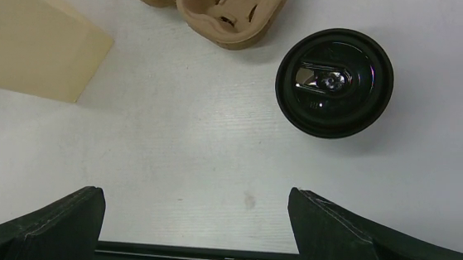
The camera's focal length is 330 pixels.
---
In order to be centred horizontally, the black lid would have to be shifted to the left.
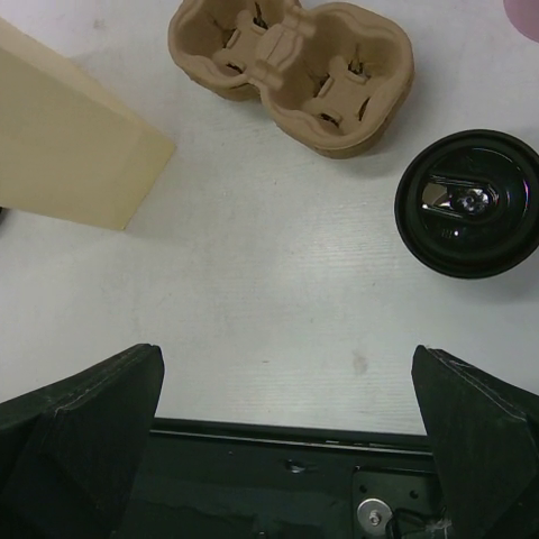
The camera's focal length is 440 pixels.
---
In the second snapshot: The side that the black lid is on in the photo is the right.
